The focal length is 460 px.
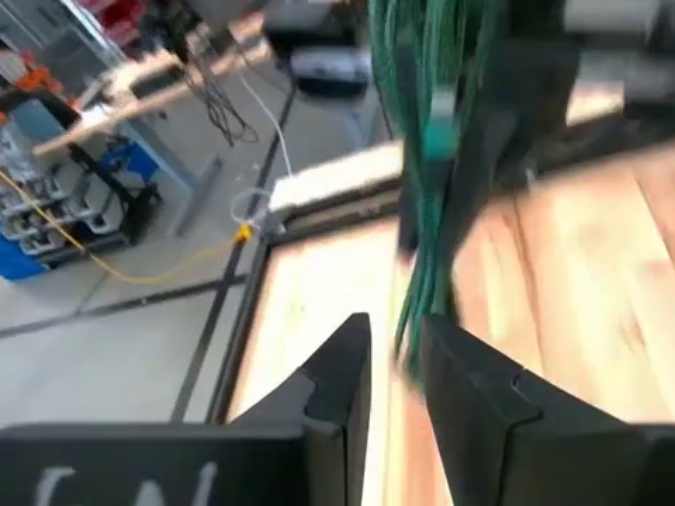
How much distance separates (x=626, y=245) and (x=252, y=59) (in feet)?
5.282

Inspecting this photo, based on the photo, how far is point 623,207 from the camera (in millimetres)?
502

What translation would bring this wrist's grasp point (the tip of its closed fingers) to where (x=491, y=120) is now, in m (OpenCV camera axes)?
(0.039, -0.066, 0.047)

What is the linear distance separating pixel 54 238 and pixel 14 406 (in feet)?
3.760

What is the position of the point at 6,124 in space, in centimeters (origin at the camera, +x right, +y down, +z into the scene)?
(-171.9, -66.9, 242.5)

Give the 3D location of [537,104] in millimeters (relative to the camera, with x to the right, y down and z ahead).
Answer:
(72, -53, 159)

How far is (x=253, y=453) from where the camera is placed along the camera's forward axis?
0.117 ft

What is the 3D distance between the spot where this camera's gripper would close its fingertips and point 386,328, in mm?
457

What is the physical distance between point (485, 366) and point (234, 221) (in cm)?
266.6

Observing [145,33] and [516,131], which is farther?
[145,33]

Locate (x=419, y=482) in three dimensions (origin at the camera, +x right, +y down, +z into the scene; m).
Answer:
(0.078, 0.218, 0.425)

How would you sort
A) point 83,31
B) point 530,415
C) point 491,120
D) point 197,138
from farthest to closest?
point 83,31 > point 197,138 > point 491,120 > point 530,415

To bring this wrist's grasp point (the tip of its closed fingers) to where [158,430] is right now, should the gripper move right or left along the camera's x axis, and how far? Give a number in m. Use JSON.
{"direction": "left", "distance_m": 0.029}

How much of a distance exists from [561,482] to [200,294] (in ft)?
7.966

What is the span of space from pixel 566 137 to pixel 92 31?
17.083 ft

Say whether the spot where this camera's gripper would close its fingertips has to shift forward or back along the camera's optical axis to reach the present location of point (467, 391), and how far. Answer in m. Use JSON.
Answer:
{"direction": "back", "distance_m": 0.036}

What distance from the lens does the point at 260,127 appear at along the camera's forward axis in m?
3.230

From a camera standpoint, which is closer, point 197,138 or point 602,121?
point 602,121

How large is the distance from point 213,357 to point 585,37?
202.6cm

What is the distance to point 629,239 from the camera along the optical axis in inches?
18.71

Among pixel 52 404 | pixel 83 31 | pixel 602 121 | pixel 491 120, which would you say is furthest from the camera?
pixel 83 31

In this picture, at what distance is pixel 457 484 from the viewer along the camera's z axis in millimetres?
79

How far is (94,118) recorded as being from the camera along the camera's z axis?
7.287ft

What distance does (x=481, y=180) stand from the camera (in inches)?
6.13

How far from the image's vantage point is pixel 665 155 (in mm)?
518

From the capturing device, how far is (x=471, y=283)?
538mm

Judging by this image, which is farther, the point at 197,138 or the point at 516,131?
the point at 197,138
